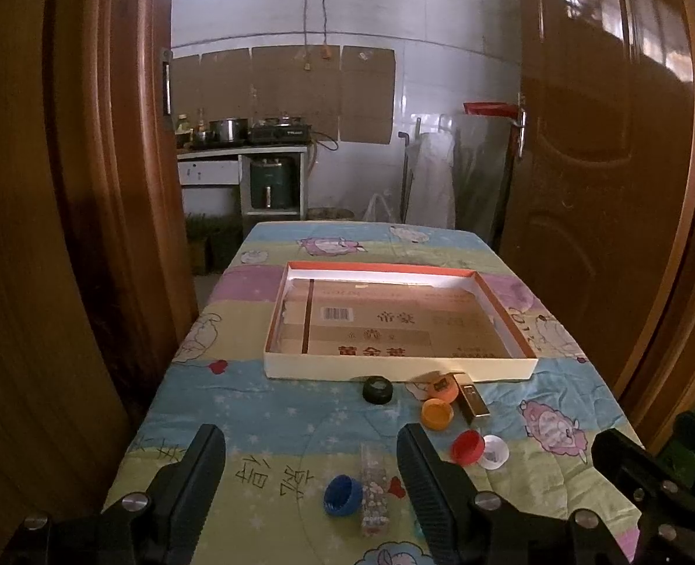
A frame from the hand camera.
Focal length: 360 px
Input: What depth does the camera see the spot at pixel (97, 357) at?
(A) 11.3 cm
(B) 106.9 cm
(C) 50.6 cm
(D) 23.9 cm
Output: D
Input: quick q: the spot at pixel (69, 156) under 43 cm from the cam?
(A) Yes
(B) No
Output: A
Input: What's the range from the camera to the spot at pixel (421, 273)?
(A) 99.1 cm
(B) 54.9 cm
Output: B
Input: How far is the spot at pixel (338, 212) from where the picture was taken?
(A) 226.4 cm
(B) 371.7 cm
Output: A
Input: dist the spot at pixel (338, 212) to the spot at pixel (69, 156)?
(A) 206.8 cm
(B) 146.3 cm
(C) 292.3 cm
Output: A
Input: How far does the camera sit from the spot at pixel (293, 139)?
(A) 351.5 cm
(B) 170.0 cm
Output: B
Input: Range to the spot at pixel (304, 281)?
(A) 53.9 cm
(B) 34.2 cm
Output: A
